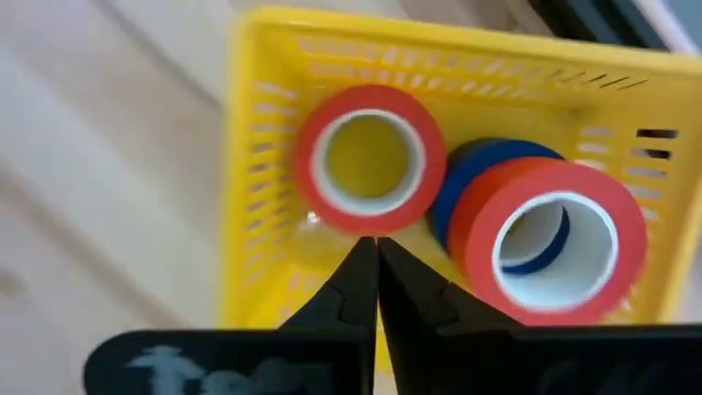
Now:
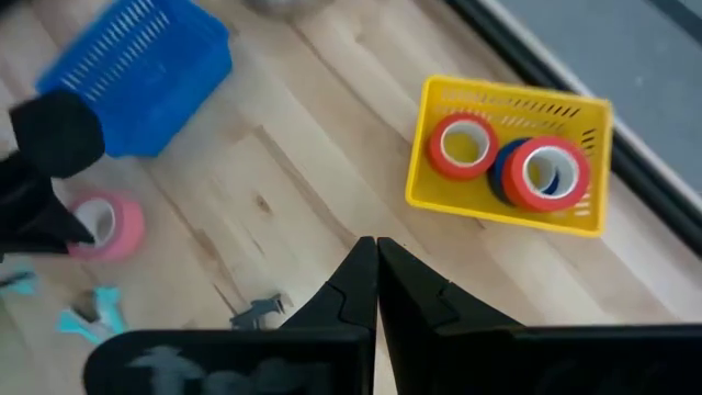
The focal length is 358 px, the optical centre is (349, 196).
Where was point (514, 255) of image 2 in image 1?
hidden
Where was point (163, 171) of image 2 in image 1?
out of view
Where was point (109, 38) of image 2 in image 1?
out of view
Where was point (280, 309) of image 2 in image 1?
out of view
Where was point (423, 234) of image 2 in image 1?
hidden
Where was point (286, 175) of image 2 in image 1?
[34, 218]
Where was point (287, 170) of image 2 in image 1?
[34, 209]
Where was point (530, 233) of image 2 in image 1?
hidden
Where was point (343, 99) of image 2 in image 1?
[118, 45]
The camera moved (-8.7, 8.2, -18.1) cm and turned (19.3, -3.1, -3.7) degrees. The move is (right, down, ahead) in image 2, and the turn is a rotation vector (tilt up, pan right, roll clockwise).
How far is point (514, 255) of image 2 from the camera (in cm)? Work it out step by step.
In image 1: hidden, so can't triangulate
Depth ≈ 33.0 cm
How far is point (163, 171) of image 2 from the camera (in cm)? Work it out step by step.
In image 1: out of view, so can't triangulate
Depth ≈ 36.1 cm
